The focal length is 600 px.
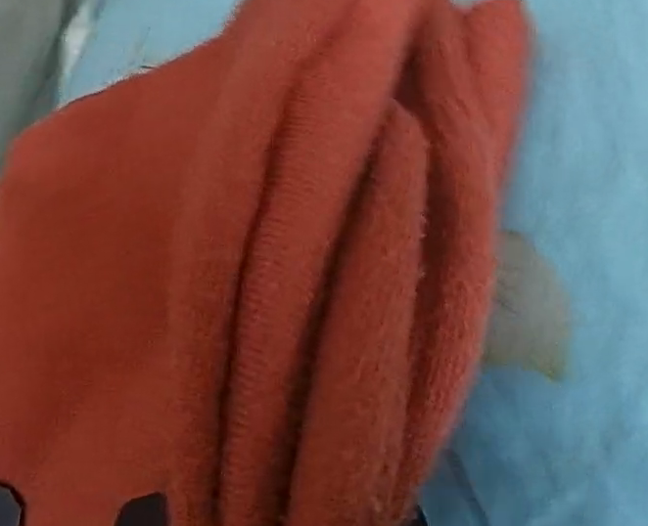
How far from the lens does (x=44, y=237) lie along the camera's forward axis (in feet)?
0.658

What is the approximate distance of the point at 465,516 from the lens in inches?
4.83

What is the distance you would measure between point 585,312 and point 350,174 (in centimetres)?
6.3

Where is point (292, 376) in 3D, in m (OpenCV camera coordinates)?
(-0.005, 0.017, 0.090)

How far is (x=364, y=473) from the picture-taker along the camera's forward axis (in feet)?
0.273

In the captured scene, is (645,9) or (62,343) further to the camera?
(62,343)

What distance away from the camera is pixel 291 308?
9.2 centimetres

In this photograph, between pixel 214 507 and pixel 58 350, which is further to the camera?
pixel 58 350

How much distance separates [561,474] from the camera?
0.113 meters

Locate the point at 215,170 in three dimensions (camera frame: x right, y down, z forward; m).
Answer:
(-0.018, -0.016, 0.099)

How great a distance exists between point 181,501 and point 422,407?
4.1 centimetres

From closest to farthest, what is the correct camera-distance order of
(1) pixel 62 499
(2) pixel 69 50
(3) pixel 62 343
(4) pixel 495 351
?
(4) pixel 495 351
(1) pixel 62 499
(3) pixel 62 343
(2) pixel 69 50

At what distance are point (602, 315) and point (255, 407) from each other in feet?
0.254

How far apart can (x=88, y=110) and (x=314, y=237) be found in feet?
0.529

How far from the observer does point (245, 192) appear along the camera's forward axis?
9.7 cm

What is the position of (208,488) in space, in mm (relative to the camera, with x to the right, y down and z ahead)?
(-17, 35, 87)

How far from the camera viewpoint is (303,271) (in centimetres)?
9.3

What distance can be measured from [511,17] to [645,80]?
0.039 metres

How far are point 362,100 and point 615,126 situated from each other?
7.0 cm

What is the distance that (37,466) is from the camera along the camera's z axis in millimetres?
171

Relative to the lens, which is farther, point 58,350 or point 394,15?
point 58,350

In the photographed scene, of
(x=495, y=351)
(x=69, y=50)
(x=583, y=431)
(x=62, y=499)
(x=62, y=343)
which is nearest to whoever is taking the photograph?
(x=583, y=431)

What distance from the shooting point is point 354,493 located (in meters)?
0.082
